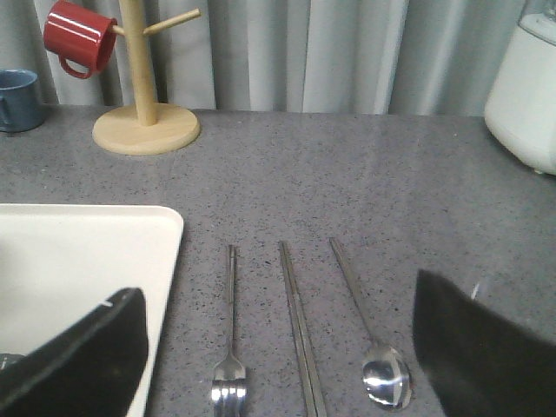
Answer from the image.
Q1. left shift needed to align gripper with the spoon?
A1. No

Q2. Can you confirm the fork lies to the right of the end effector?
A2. No

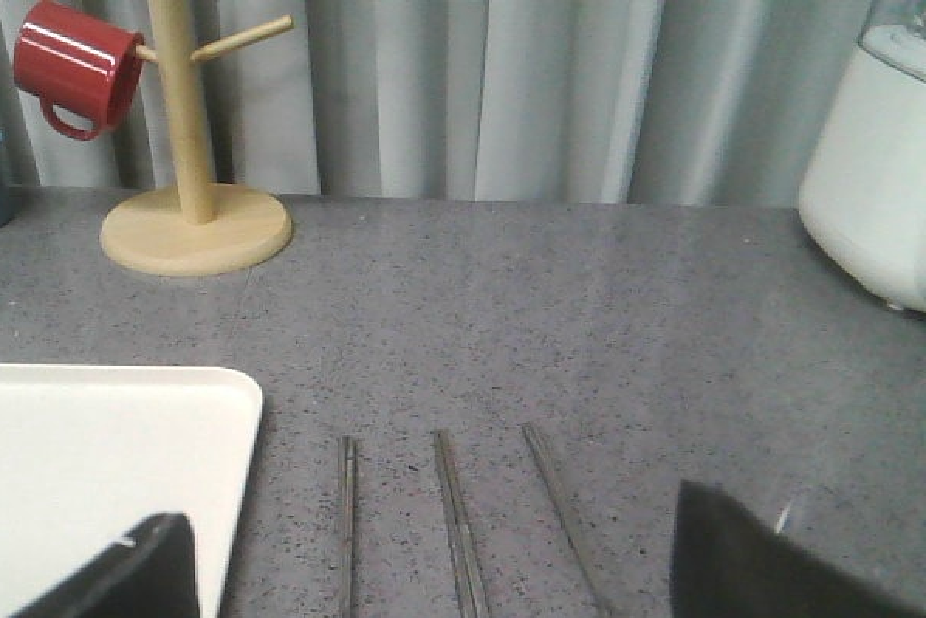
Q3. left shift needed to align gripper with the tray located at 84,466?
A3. Yes

